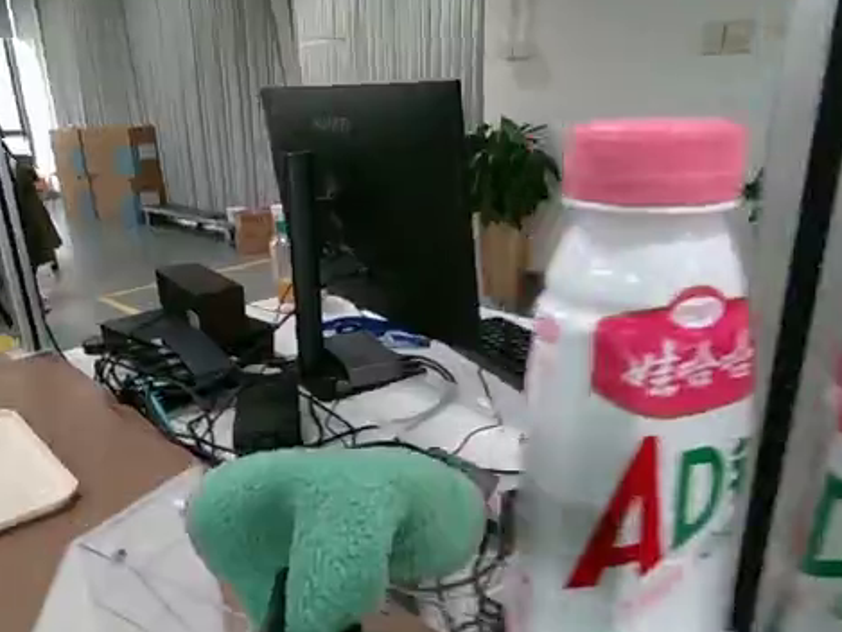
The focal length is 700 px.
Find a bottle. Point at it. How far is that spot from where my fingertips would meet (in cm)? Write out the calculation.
Where the fingertips would meet: at (325, 599), depth: about 15.6 cm
Bottle: at (638, 381), depth: about 16.0 cm
Ahead = object depth - fingertip depth = 16.0 - 15.6 = 0.4 cm
Right of the fingertips: about 7.2 cm
Down from the fingertips: about -4.9 cm
Total distance = sqrt(ahead^2 + right^2 + down^2) = sqrt(0.4^2 + 7.2^2 + (-4.9)^2) = 8.7 cm
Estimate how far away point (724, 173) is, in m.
0.155
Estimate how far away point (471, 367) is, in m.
1.067
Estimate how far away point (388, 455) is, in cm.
15.6
